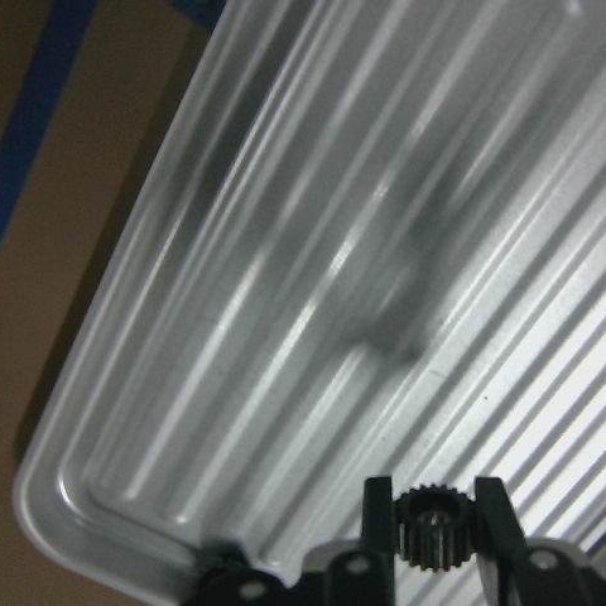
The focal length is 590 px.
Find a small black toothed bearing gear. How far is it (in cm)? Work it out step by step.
Position in the image: (433, 514)
Edges: (434, 485), (434, 571)
Apparent size = 571 − 485 = 86 px
Actual size ≈ 1.9 cm
Distance = focal length × actual size / apparent size = 590 × 1.9 / 86 = 13.0 cm
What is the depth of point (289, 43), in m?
0.153
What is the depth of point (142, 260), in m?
0.172
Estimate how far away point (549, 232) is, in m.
0.173
